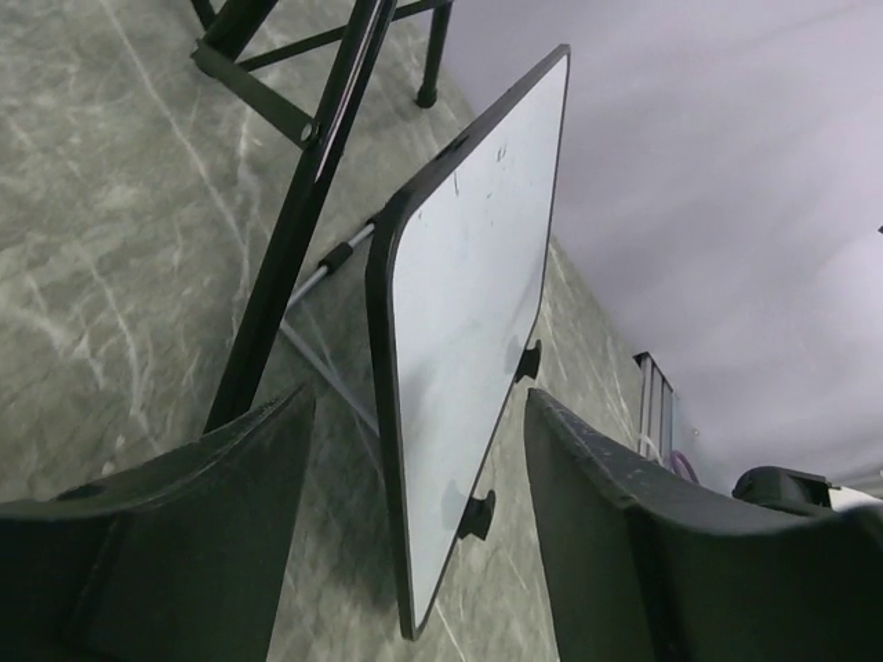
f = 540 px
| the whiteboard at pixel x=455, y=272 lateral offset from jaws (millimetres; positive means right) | 11 |
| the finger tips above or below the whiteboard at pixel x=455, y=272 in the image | below |
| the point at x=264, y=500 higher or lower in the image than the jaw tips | lower |
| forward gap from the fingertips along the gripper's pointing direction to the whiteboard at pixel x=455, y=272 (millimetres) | 55 |
